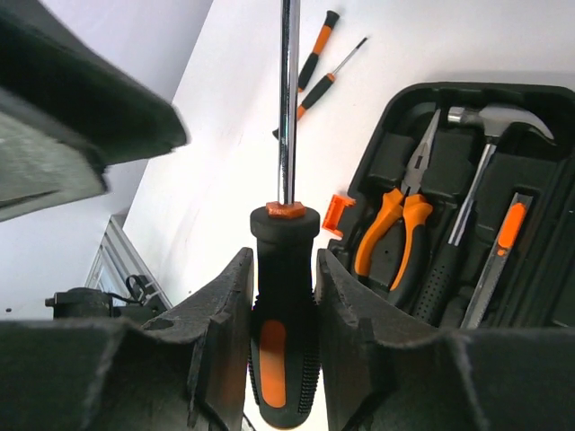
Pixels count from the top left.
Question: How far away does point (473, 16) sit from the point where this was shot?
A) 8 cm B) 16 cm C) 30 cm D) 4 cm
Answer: C

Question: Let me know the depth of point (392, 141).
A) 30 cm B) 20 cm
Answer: A

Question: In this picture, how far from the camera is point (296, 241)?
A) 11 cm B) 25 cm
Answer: A

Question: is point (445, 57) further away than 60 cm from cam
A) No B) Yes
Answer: A

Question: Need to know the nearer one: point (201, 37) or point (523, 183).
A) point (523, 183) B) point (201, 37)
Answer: A

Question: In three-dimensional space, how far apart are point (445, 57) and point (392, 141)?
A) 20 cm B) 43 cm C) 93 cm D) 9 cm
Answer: D

